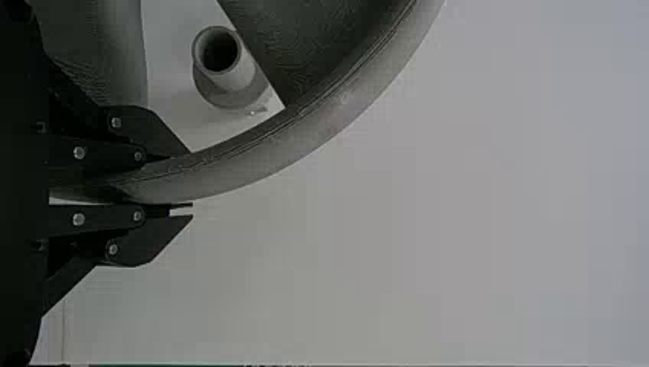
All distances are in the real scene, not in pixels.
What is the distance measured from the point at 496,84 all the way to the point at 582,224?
0.18 metres

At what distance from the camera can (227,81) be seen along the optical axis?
0.26 m

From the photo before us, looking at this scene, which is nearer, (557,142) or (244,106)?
(244,106)

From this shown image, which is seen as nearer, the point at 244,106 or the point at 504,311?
the point at 244,106

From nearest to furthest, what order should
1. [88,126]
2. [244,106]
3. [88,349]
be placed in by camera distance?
[88,126]
[244,106]
[88,349]

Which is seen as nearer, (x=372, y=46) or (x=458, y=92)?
(x=372, y=46)

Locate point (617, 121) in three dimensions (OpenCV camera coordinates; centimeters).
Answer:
(32.0, -7.2, 35.9)

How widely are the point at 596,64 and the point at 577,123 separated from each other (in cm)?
6.7

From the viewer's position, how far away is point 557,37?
0.36 m

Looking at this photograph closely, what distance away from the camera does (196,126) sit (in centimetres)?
35.3

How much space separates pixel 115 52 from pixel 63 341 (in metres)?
0.36

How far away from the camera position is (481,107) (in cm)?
35.7

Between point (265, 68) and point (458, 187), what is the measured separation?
11.10 inches

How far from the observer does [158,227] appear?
0.12 m

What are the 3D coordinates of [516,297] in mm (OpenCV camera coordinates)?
(209, 122, 359)

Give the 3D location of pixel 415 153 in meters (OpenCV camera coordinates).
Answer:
(0.096, -0.035, 0.356)

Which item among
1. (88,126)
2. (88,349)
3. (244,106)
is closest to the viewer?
(88,126)

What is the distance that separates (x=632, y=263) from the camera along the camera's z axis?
0.36 meters

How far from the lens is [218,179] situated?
0.377ft

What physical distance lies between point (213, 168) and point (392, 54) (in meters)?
0.07

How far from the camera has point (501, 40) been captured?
0.36 meters

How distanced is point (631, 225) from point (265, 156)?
17.30 inches

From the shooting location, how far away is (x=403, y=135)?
0.36 m
